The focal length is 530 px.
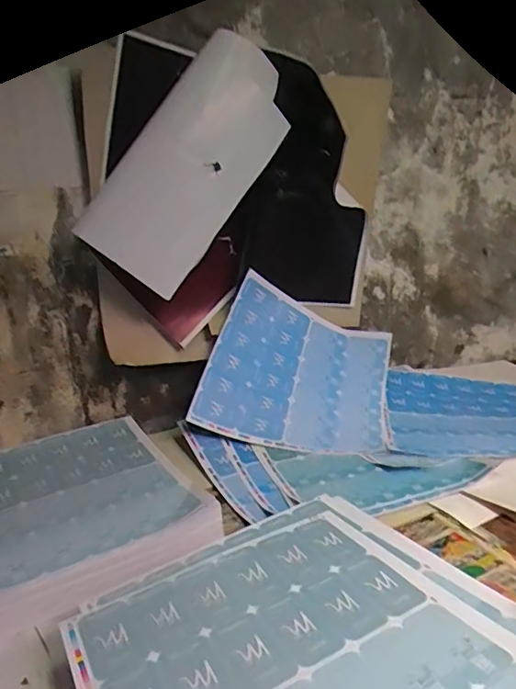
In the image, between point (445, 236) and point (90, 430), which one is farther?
point (445, 236)

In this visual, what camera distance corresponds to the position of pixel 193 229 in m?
0.934

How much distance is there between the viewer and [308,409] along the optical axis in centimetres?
110.2

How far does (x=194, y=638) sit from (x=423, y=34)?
1242 millimetres

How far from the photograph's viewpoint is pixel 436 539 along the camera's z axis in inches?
28.92

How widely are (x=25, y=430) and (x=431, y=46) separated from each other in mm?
1205

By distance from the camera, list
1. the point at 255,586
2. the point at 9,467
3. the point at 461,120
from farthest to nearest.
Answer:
the point at 461,120 → the point at 9,467 → the point at 255,586

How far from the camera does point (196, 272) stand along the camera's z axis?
100.3 cm

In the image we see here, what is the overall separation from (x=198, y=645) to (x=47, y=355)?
0.697 metres

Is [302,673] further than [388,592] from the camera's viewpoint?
No

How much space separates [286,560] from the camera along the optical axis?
2.079ft

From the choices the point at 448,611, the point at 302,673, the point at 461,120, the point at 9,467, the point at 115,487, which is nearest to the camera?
the point at 302,673

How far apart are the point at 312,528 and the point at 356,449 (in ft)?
1.132

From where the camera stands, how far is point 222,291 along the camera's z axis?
1.086 m

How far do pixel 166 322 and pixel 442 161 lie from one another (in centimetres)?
77.8

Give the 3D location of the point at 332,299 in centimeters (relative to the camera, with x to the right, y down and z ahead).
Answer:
(17.4, -10.5, 122.5)

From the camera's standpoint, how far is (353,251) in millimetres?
1202

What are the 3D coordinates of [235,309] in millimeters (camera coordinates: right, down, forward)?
(-47, -74, 1110)

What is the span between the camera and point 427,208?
129.6 cm

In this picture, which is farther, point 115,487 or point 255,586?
point 115,487

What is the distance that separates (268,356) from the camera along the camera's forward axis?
3.725 ft

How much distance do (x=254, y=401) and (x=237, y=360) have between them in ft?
0.306

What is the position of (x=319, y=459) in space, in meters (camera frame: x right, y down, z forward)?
(0.116, 0.215, 0.987)
